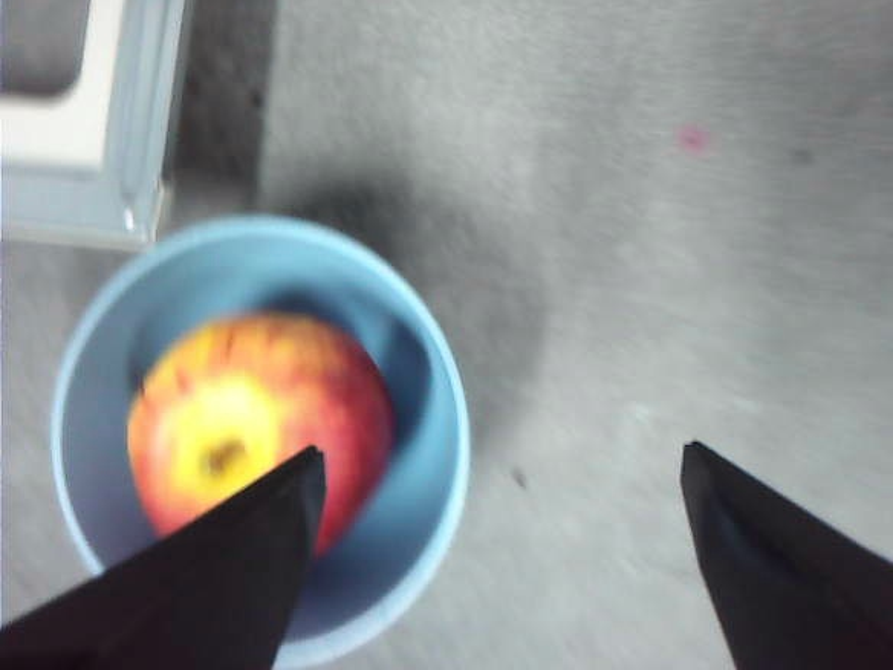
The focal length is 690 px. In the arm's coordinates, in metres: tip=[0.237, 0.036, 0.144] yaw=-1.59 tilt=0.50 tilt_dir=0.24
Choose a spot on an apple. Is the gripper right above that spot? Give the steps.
Apple: pixel (253, 403)
Where the gripper would land: (547, 423)
Error right in the image ~ -0.075 m
Error up in the image ~ 0.008 m
Image right, in the arm's axes = (cos(yaw), sin(yaw)) = (cos(-1.59), sin(-1.59)) = (-0.019, -1.000)
Image up, in the arm's axes = (-sin(yaw), cos(yaw)) = (1.000, -0.019)
Move = error right * image right + error up * image up = -0.075 * (-0.019, -1.000) + 0.008 * (1.000, -0.019) = (0.009, 0.075) m
Target = tip + move = (0.237, 0.036) + (0.009, 0.075) = (0.246, 0.111) m
Distance to move = sqrt(0.009**2 + 0.075**2) = 0.076 m
Lined up (within 0.02 m)? 0.076 >= 0.02, so no
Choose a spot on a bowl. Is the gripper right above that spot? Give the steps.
Bowl: pixel (430, 380)
Where the gripper would land: (547, 423)
Error right in the image ~ -0.038 m
Error up in the image ~ 0.014 m
Image right, in the arm's axes = (cos(yaw), sin(yaw)) = (cos(-1.59), sin(-1.59)) = (-0.019, -1.000)
Image up, in the arm's axes = (-sin(yaw), cos(yaw)) = (1.000, -0.019)
Move = error right * image right + error up * image up = -0.038 * (-0.019, -1.000) + 0.014 * (1.000, -0.019) = (0.015, 0.038) m
Target = tip + move = (0.237, 0.036) + (0.015, 0.038) = (0.252, 0.074) m
Distance to move = sqrt(0.015**2 + 0.038**2) = 0.041 m
Lined up (within 0.02 m)? 0.041 >= 0.02, so no
